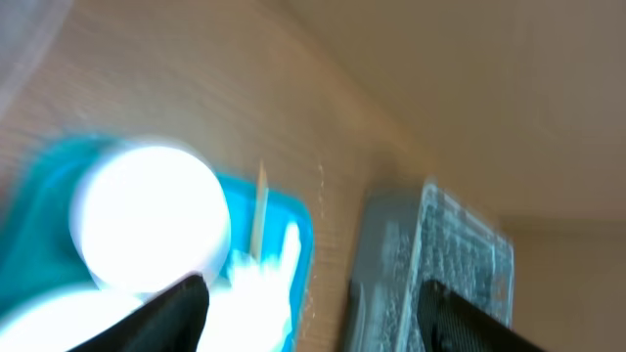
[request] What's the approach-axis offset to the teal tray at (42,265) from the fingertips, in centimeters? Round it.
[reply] It's 12 cm.
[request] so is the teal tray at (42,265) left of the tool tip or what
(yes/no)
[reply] yes
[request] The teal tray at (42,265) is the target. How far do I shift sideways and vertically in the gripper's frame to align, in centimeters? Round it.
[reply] It's 21 cm to the left and 10 cm down.
